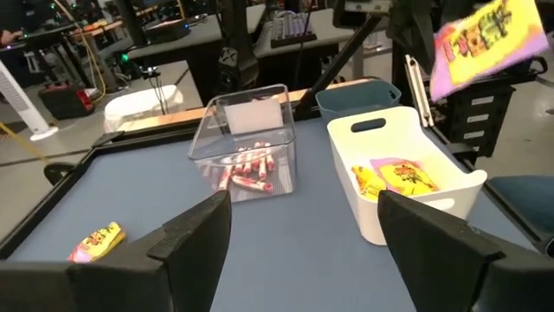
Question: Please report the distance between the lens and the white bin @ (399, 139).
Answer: About 44.8 centimetres

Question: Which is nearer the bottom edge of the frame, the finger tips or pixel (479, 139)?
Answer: The finger tips

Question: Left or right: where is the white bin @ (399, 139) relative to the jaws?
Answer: Right

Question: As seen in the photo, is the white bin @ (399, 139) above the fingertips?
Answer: Yes

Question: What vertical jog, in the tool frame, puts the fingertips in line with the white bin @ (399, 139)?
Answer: Down by 6.9 centimetres

